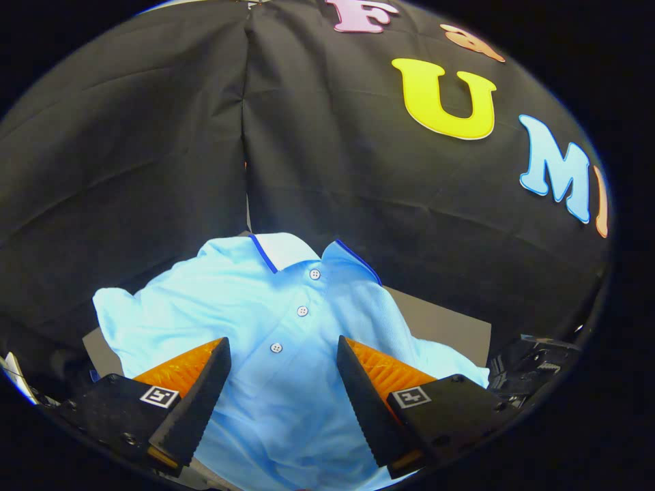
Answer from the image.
- What's the distance between the light blue polo shirt at pixel (284, 320) and the grey board at pixel (447, 327)? Use a full sentence.
- The direct distance between the light blue polo shirt at pixel (284, 320) and the grey board at pixel (447, 327) works out to 17.5 cm.
- Where along the depth axis is the light blue polo shirt at pixel (284, 320), counting from the camera? Use a full sentence.
- In camera coordinates, the light blue polo shirt at pixel (284, 320) has a depth of 17.3 cm.
- I need to know which is nearer the camera, point (181, 158) or point (158, 135). Use a full sentence.
- Comparing point (181, 158) and point (158, 135), the smaller distance from the camera belongs to point (158, 135).
- Find the depth of the grey board at pixel (447, 327). Use a full sentence.
- The grey board at pixel (447, 327) is at a depth of 20.3 cm.
